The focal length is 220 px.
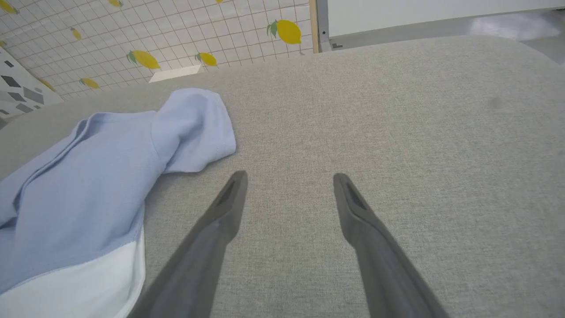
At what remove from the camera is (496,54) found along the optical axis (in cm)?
29.1

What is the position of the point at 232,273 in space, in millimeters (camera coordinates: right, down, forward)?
(-39, 90, 166)

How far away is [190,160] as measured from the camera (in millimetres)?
233

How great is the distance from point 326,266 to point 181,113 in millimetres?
211

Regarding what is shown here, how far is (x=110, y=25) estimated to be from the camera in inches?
29.84

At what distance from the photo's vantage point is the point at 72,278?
0.562ft

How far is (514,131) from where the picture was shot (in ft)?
0.688

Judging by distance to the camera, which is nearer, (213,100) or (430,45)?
(213,100)

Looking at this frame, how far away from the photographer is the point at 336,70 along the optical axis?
314 millimetres

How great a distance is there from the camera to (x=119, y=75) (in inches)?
36.32

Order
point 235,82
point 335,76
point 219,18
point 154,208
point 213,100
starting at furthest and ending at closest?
point 219,18 → point 235,82 → point 335,76 → point 213,100 → point 154,208

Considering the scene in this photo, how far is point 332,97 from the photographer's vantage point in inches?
10.77

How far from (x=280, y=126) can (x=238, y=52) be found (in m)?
0.709

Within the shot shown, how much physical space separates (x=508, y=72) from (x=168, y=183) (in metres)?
0.434

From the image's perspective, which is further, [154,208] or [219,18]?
[219,18]

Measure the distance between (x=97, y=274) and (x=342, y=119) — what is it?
0.272 metres

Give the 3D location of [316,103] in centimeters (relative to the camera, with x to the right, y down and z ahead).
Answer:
(4.1, -6.7, 27.1)
